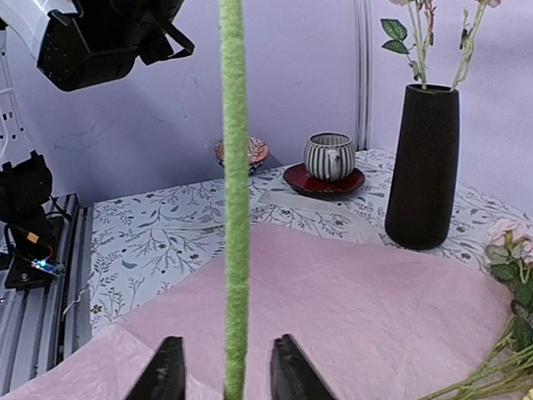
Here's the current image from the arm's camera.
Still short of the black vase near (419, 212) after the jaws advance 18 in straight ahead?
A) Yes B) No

B)

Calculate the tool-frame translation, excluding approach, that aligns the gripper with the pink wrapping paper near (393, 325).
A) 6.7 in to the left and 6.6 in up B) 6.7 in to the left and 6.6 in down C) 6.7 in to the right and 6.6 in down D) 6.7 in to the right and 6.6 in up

C)

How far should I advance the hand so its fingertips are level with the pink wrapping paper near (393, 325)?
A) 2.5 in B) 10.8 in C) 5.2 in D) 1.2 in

C)

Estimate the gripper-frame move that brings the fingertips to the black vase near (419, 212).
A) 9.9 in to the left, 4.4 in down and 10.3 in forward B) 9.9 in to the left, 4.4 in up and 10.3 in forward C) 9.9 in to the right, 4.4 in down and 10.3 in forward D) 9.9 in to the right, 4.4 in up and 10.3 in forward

C)

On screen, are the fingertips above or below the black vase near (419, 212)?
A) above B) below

B)

